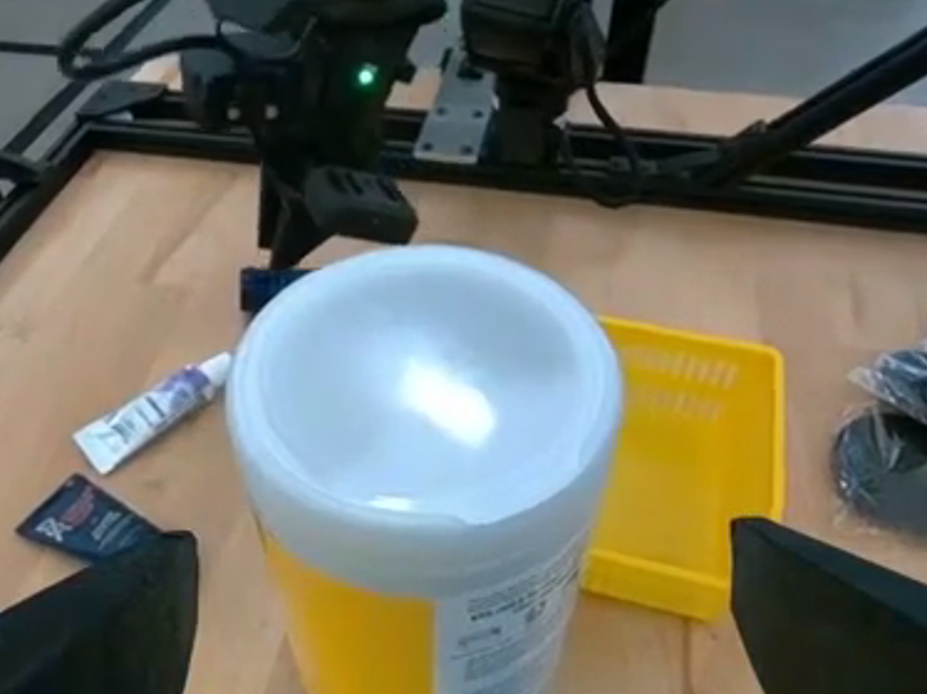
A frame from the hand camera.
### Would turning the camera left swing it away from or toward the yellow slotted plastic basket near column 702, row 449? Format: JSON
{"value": "away from"}

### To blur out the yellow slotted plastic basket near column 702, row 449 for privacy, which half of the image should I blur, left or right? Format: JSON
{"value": "right"}

